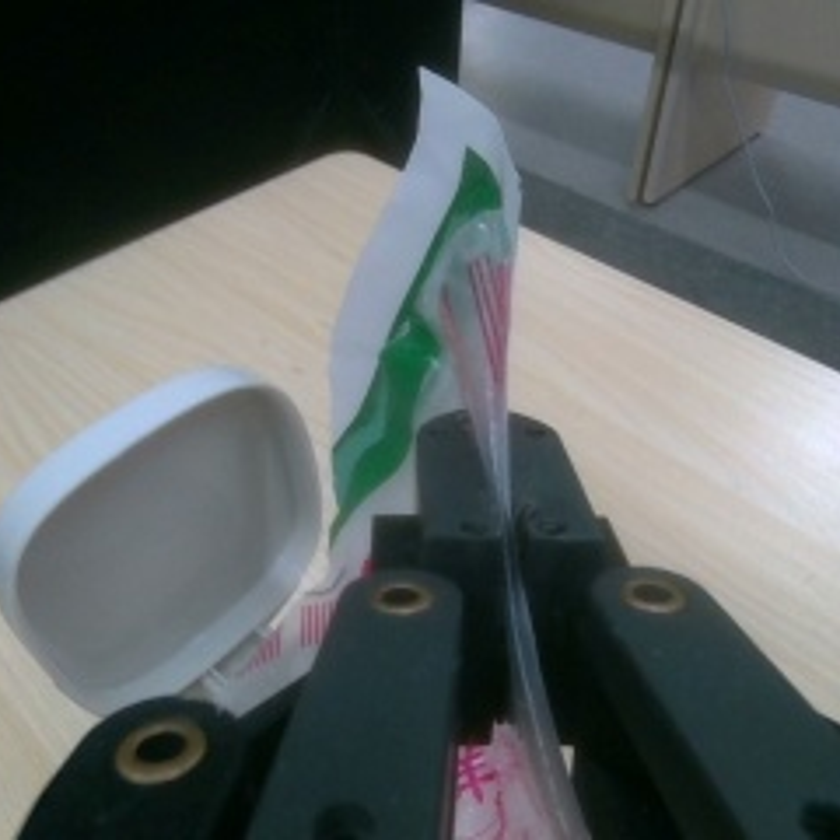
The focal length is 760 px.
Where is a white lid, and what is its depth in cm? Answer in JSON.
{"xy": [155, 530], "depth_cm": 16.6}
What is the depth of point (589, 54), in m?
2.322
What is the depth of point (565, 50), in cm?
236.6
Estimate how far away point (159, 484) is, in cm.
16.0
